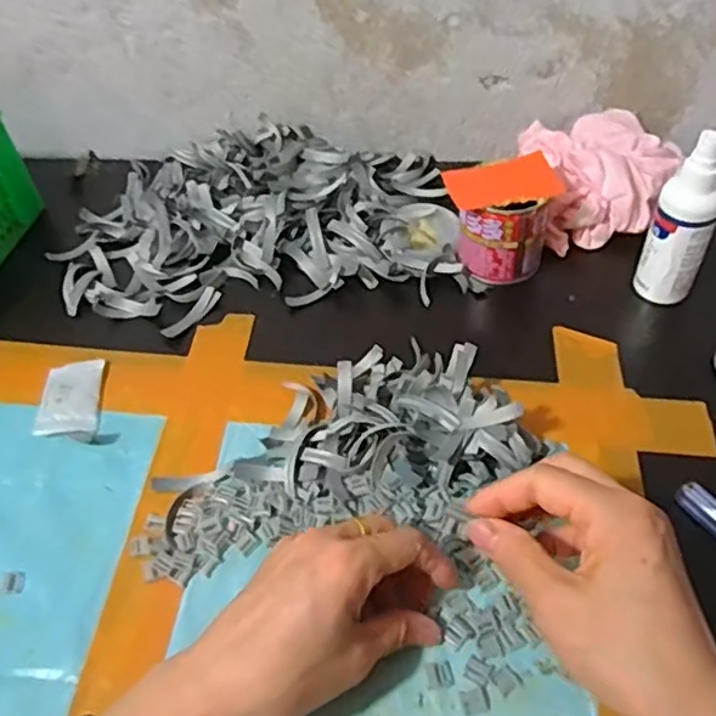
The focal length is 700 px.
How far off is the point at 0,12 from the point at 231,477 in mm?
461

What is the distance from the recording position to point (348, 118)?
25.15 inches

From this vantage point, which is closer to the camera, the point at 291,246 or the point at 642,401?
the point at 642,401

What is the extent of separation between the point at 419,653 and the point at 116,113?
557 millimetres

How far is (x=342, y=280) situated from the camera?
1.801 ft

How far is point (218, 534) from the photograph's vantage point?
1.359 ft

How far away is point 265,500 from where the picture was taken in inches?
16.72

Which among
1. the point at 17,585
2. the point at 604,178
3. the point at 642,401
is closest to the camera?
the point at 17,585

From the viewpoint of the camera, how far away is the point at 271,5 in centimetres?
57.2

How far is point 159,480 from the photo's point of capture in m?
0.441

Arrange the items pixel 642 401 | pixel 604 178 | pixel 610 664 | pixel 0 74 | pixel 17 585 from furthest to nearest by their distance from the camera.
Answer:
pixel 0 74 → pixel 604 178 → pixel 642 401 → pixel 17 585 → pixel 610 664

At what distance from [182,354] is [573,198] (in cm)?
32.3

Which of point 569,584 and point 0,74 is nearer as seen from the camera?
point 569,584

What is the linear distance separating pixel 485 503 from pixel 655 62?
17.06 inches

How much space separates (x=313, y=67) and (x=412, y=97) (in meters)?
0.091

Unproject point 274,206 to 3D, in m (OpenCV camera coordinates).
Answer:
(-0.069, -0.126, 0.576)

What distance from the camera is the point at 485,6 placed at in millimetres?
556

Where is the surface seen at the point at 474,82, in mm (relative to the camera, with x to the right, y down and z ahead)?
(100, -238, 602)

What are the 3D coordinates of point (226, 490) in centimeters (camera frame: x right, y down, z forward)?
(-8.1, 8.1, 43.1)

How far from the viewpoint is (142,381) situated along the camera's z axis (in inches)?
19.70

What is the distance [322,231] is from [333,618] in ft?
1.100

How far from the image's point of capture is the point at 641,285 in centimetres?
52.4

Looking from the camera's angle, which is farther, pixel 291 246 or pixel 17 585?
pixel 291 246
